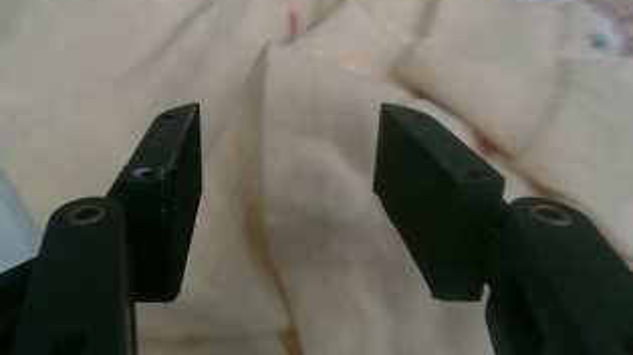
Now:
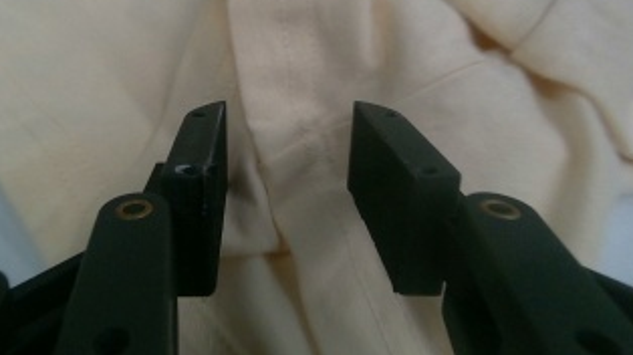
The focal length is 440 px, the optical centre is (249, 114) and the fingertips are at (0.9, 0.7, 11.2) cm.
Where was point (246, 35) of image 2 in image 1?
[275, 141]
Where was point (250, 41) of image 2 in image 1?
[278, 147]
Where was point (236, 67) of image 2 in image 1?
[266, 171]
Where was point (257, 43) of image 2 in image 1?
[283, 149]
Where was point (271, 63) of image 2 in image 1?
[294, 165]
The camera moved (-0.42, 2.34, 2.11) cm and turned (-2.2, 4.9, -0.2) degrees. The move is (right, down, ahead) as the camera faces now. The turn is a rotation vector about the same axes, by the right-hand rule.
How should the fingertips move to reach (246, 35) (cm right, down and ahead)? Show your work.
In image 1: (275, 141)
Lens distortion: small
Corrected for the turn = (275, 141) rotated by (2.2, -4.9, 0.2) degrees = (237, 124)
Shift in y = 124 - 35 = 89 px
Pixels from centre = 124 - 114 = 10 px
Depth = (focal length × move down - pixels from centre × move ahead) / shift = (440 × 2.34 - 10 × 2.11) / 89 = (1029.6 - 21.1) / 89 = 1008.5 / 89 = 11.3 cm
Right of the camera = (x - centre x) × depth / focal length = (246 - 249) × 11.3 / 440 = -0.1 cm
Down from the camera = (y - centre y) × depth / focal length = (35 - 114) × 11.3 / 440 = -2.0 cm
Offset = (right, down, depth) - fingertips = (-0.1, -2.0, 11.3) - (0.9, 0.7, 11.2) = (-1.0, -2.7, 0.1) cm
Would the fingertips close on that exact spot? no
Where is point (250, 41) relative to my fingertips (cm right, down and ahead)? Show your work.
In image 1: (278, 147)
Lens distortion: small
Corrected for the turn = (278, 147) rotated by (2.2, -4.9, 0.2) degrees = (240, 130)
Shift in y = 130 - 41 = 89 px
Pixels from centre = 130 - 114 = 16 px
Depth = (focal length × move down - pixels from centre × move ahead) / shift = (440 × 2.34 - 16 × 2.11) / 89 = (1029.6 - 33.76) / 89 = 995.84 / 89 = 11.2 cm
Right of the camera = (x - centre x) × depth / focal length = (250 - 249) × 11.2 / 440 = 0.0 cm
Down from the camera = (y - centre y) × depth / focal length = (41 - 114) × 11.2 / 440 = -1.9 cm
Offset = (right, down, depth) - fingertips = (0.0, -1.9, 11.2) - (0.9, 0.7, 11.2) = (-0.9, -2.6, 0.0) cm
Would the fingertips close on that exact spot? no
